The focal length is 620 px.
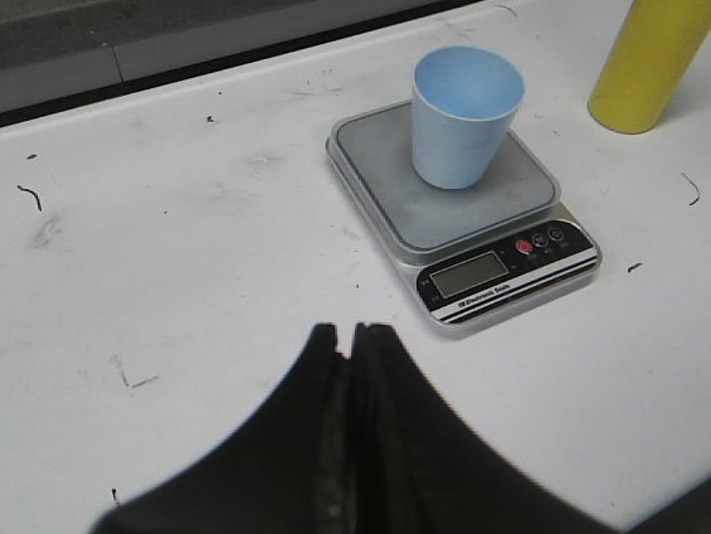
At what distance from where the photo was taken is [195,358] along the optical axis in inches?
16.36

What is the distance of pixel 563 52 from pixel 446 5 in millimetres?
138

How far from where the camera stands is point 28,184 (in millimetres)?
492

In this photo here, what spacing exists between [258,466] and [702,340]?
449 mm

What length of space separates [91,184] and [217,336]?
0.583 ft

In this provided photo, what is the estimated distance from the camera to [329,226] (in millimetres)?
483

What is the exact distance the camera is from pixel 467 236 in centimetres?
43.9

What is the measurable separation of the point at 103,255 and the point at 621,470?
37.8 cm

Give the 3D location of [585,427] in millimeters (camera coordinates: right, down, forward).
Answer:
(146, 101, 400)

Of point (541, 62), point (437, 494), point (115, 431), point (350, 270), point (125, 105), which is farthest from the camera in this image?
point (541, 62)

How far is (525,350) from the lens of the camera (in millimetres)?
429

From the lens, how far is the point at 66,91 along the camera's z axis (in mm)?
540

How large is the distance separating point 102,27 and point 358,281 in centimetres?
29.2

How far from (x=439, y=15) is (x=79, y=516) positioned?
0.559 metres

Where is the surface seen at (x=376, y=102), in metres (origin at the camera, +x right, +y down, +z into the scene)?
(0.020, -0.153, 0.568)

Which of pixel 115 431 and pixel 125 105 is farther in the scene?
pixel 125 105

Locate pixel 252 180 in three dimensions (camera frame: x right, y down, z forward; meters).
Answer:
(-0.085, -0.071, 0.506)

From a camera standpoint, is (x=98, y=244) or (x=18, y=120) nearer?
(x=98, y=244)

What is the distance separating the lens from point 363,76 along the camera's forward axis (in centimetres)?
58.7

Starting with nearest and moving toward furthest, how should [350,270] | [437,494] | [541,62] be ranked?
[437,494] < [350,270] < [541,62]

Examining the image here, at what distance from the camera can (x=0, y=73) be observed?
0.495m

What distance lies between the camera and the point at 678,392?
417 mm

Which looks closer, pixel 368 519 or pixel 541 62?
pixel 368 519
